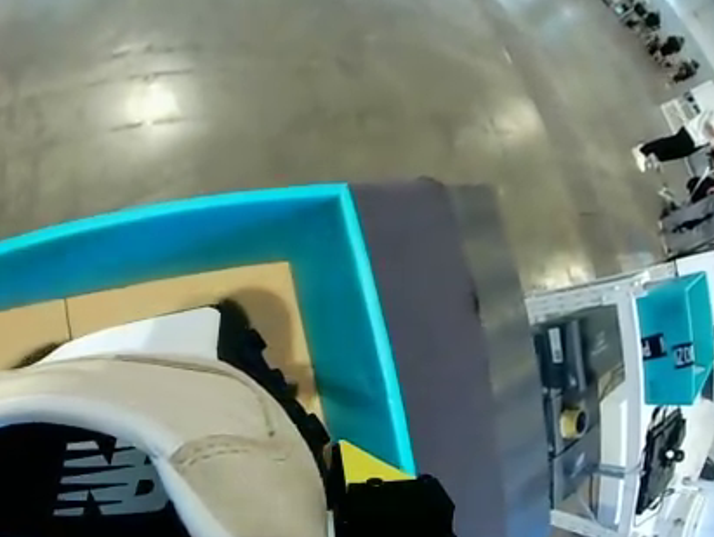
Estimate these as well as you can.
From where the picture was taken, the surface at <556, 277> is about 174.6 centimeters away.
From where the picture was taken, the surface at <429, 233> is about 41.6 centimeters away.
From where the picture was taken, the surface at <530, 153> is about 189.9 centimeters away.
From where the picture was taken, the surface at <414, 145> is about 150.9 centimeters away.
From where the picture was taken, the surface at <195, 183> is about 109.3 centimeters away.
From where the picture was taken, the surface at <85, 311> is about 24.8 centimeters away.
